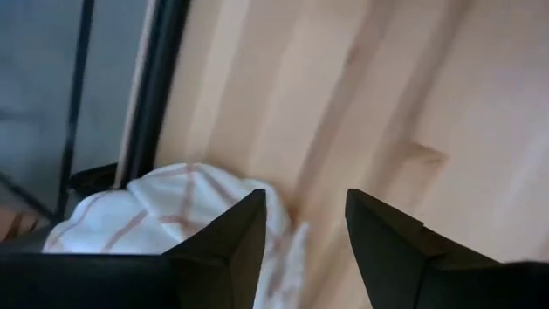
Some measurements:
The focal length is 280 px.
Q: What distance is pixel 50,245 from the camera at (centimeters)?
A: About 21.8 cm.
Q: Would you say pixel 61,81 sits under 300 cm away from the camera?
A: Yep.
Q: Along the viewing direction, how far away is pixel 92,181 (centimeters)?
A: About 29.6 cm.
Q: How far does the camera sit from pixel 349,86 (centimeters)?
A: About 20.8 cm.
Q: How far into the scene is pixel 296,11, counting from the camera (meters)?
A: About 0.212 m.
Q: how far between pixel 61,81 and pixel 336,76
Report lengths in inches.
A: About 63.1 in.
